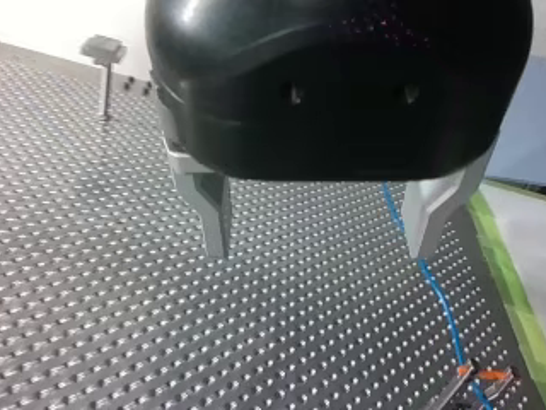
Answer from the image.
Which sits closer to the camera, pixel x=533, y=151 or pixel x=307, y=212, in this frame?
pixel x=307, y=212

Estimate how far pixel x=487, y=359 lies from pixel x=458, y=281 in the physical scene.
12 cm

If you measured from the camera, would pixel x=272, y=337 or pixel x=458, y=281 be closer?
pixel x=272, y=337

Tell me the distance from the viewpoint to pixel x=209, y=269.
54 cm

Depth of pixel x=487, y=359 from the viewer?
54 cm

What's the z-distance of pixel x=255, y=357 from the camera?
46 cm

how far pixel x=272, y=337 from pixel x=255, y=357
3 cm

distance pixel x=533, y=151 and pixel x=209, y=269
76 cm

